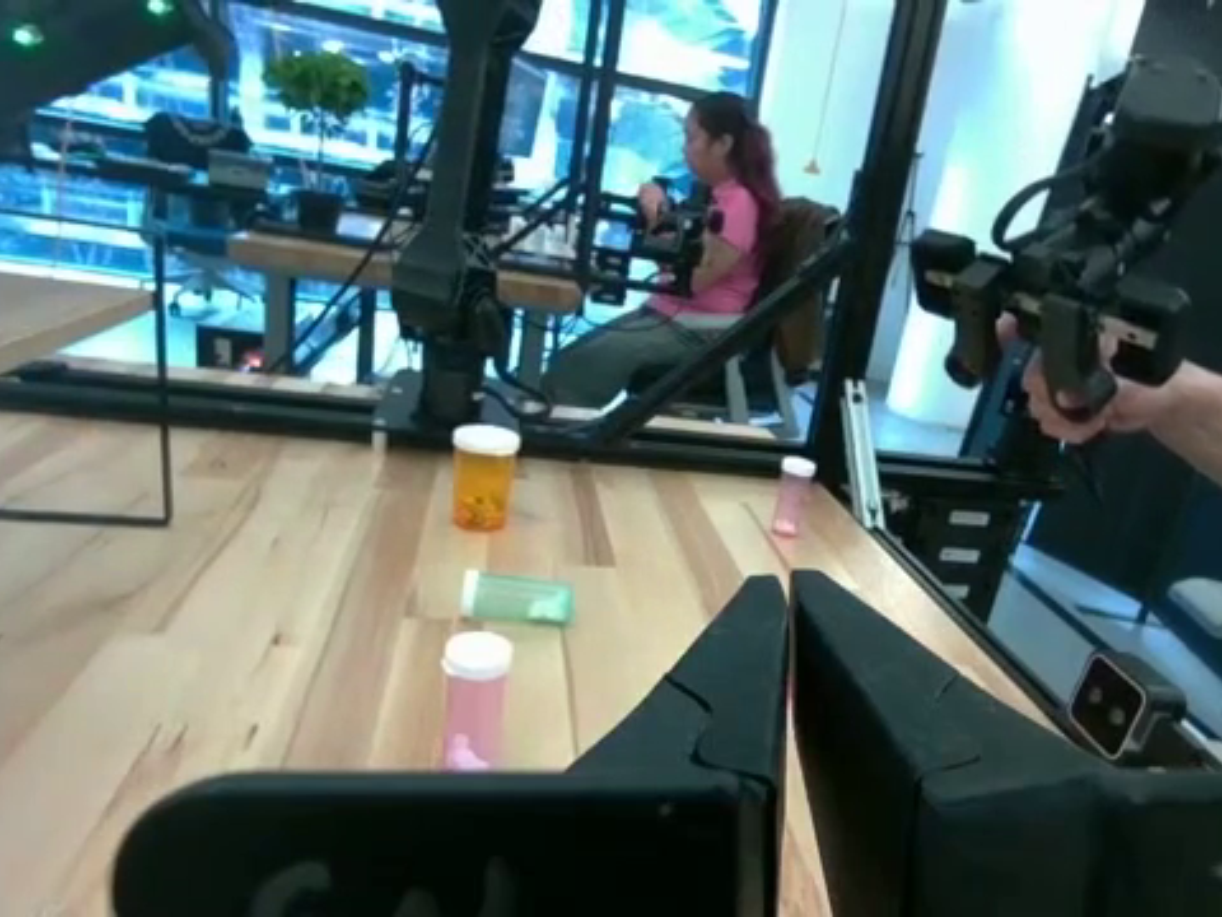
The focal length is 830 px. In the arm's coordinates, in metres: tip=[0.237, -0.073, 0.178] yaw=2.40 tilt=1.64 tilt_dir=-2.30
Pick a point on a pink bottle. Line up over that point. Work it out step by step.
Pink bottle: pixel (479, 650)
Where the gripper would land: below the picture
Gap right in the picture: about -0.079 m
Gap up in the picture: about 0.200 m
Picture right, in the arm's axes = (cos(yaw), sin(yaw)) = (cos(2.40), sin(2.40)) = (-0.737, 0.675)
Picture up, in the arm's axes = (-sin(yaw), cos(yaw)) = (-0.675, -0.737)
Move = gap right * picture right + gap up * picture up = -0.079 * (-0.737, 0.675) + 0.200 * (-0.675, -0.737) = (-0.077, -0.201) m
Goal = tip + move = (0.237, -0.073) + (-0.077, -0.201) = (0.160, -0.274) m
Distance to move = sqrt((-0.077)^2 + (-0.201)^2) = 0.215 m
Lined up already (within 0.02 m)? 0.215 >= 0.02, so no
